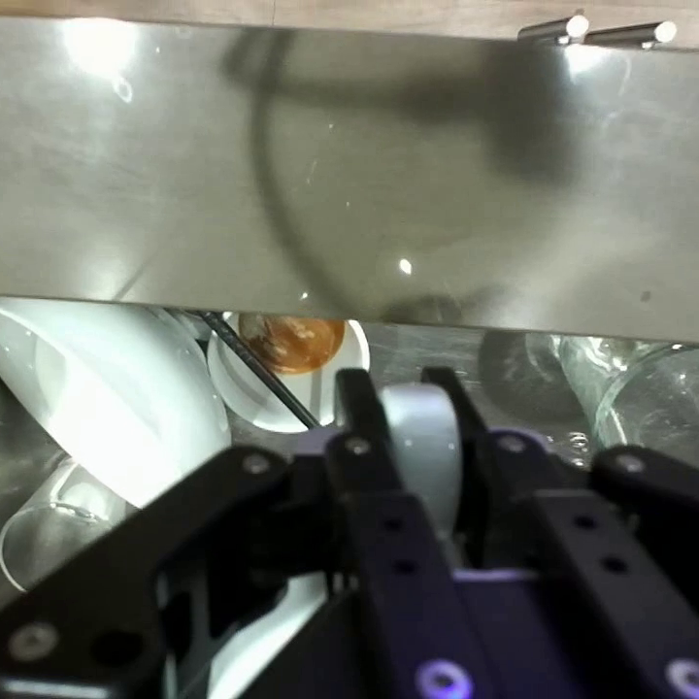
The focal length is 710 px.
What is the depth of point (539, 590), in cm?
9.3
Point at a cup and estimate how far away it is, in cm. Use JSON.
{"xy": [70, 513], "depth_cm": 47.0}
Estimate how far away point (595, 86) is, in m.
0.22
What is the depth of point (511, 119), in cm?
22.6
